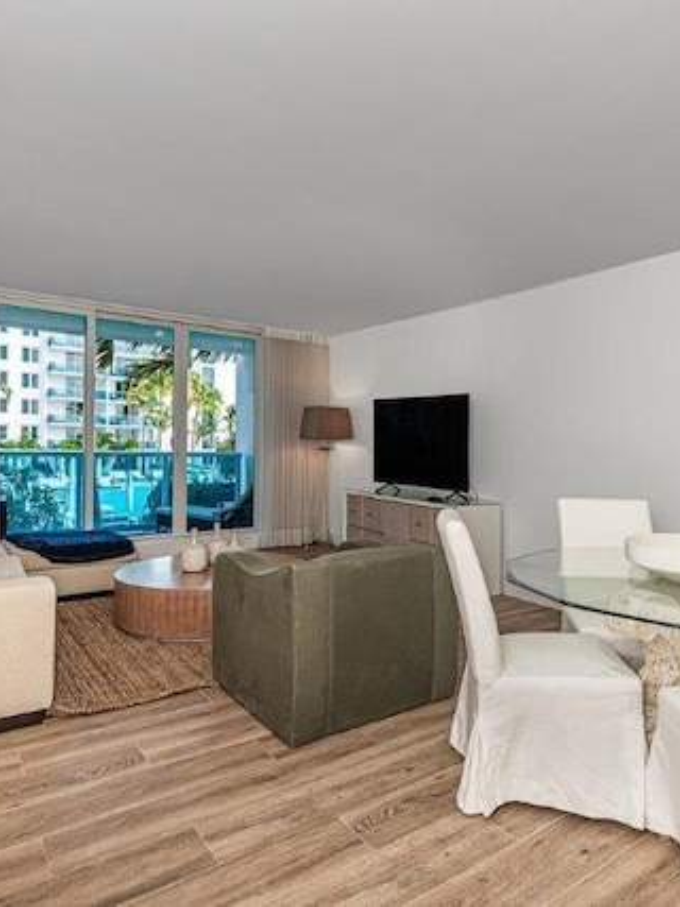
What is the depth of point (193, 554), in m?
3.938
